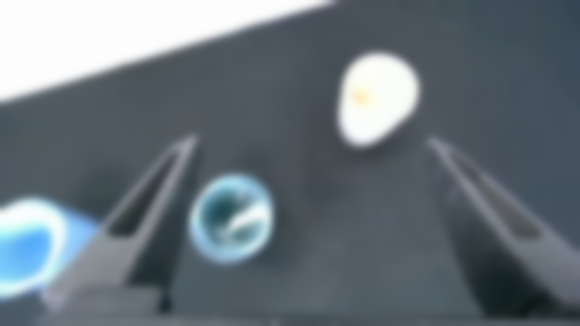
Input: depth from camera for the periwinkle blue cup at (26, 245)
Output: 30.0cm
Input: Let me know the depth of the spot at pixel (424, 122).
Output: 39.8cm
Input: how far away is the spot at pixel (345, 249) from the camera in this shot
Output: 34.9cm
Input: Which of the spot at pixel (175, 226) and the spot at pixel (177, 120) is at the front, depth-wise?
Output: The spot at pixel (175, 226)
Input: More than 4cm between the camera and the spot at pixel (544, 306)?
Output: Yes
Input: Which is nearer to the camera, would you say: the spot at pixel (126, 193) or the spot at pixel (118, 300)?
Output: The spot at pixel (118, 300)
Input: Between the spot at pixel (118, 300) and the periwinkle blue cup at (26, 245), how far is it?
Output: 33.8cm
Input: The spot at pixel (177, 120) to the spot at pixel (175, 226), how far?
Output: 34.5cm
